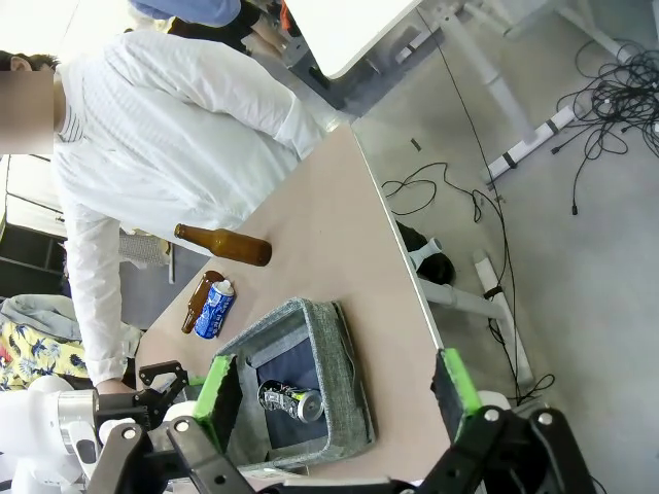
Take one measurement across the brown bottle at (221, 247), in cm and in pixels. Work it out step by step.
Actual size ≈ 5.2 cm
Edge pixels: (219, 257), (226, 230)
Apparent size = √((226 - 219)² + (257 - 230)²) = 28 px
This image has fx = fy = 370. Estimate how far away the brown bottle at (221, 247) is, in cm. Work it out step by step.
Depth = focal length · actual size / apparent size = 370 · 5.2 / 28 = 68.7 cm
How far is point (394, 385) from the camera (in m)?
0.458
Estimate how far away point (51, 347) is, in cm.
109.7
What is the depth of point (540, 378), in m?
1.047
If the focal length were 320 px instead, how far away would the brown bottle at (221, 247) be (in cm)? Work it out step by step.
Depth = focal length · actual size / apparent size = 320 · 5.2 / 28 = 59.4 cm
